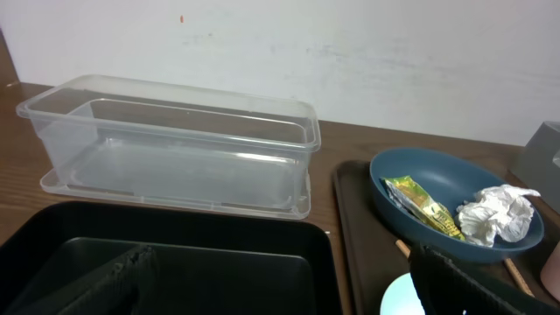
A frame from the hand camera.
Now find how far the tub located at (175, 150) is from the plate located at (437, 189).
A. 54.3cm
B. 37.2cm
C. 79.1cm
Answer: B. 37.2cm
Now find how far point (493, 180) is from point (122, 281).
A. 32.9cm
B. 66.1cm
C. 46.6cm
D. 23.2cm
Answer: C. 46.6cm
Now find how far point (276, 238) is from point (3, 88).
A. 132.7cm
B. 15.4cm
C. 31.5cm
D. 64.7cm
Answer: D. 64.7cm
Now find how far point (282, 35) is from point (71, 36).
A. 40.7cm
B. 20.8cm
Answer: A. 40.7cm
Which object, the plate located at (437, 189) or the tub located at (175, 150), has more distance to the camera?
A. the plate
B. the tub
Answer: A. the plate
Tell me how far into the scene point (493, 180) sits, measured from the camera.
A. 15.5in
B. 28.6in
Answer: A. 15.5in
